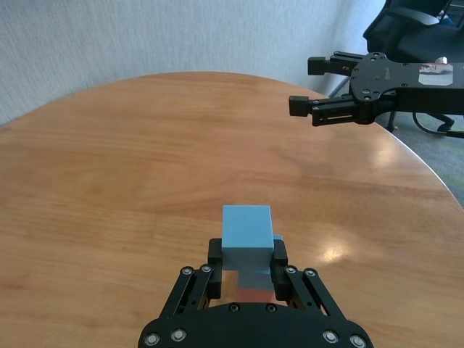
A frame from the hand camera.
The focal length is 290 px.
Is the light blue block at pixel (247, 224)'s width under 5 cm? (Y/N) Y
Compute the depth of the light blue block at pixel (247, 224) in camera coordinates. 17.3 cm or so.
